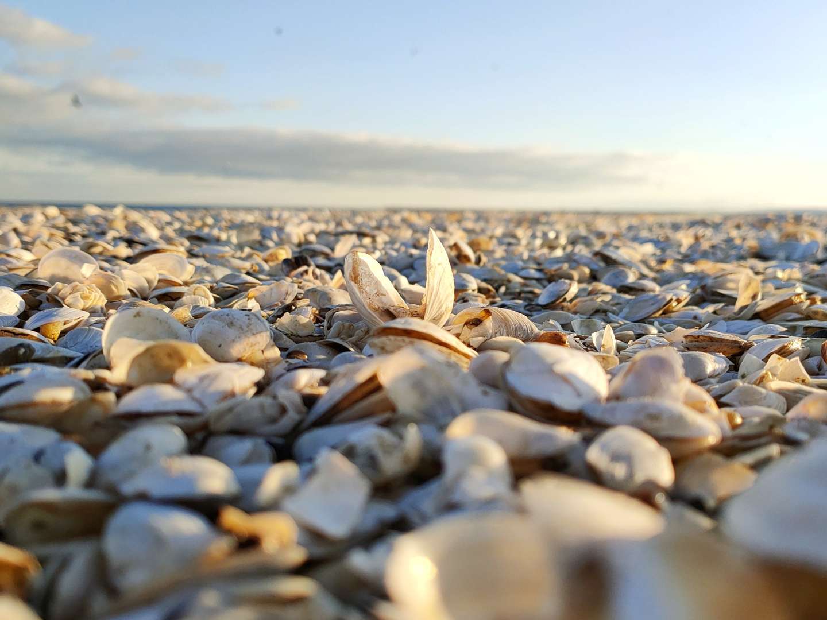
What would a ruler say the sunlit shell seen at (553, 381) is, lengthwise in millimetres?
roughly 32 millimetres
Kindly provide the distance between the white shell seen at (153, 543) and the sunlit shell seen at (553, 381). Use millimetres.
roughly 126 millimetres
What is the longest dimension of the upright standing shell seen at (437, 283) in millimetres?
roughly 43 millimetres
Longest visible extent of the seashell seen at (659, 422) in millimetres?
roughly 39 millimetres
How far from the camera would you say the upright standing shell seen at (437, 283) is in millimetres?
roughly 413 millimetres
